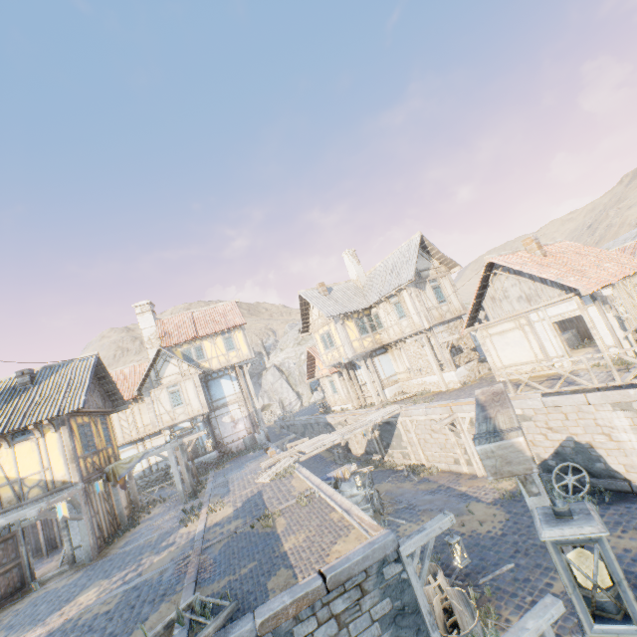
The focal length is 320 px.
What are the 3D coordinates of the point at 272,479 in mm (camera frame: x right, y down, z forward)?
(-2087, 7247, 14359)

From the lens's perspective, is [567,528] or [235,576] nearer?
[567,528]

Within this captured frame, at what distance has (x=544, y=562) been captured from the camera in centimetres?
878

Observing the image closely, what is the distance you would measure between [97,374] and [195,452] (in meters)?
9.82

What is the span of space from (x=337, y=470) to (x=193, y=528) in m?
5.82

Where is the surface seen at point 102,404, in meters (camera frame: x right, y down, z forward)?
(-11.91, 4.73, 17.52)

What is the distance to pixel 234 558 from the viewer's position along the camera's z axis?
8.39m

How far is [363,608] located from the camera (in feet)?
20.6

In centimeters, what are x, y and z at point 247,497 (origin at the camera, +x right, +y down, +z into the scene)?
(-296, 742, 1323)

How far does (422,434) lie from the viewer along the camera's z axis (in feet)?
58.1

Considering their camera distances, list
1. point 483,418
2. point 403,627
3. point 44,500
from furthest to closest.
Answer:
point 44,500, point 403,627, point 483,418

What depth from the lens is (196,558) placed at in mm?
9031

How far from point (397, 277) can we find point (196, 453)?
19583 mm

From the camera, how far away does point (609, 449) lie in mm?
10438

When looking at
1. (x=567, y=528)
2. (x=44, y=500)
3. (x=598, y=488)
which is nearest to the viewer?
(x=567, y=528)

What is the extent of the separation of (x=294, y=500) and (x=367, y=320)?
1477cm

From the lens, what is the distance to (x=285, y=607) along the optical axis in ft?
19.3

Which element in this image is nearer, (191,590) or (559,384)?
(191,590)

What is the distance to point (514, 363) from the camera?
16.1m

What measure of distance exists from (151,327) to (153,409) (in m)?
7.19

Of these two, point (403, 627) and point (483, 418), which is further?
point (403, 627)

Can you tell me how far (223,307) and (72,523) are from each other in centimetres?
1912

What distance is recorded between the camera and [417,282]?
67.1 feet
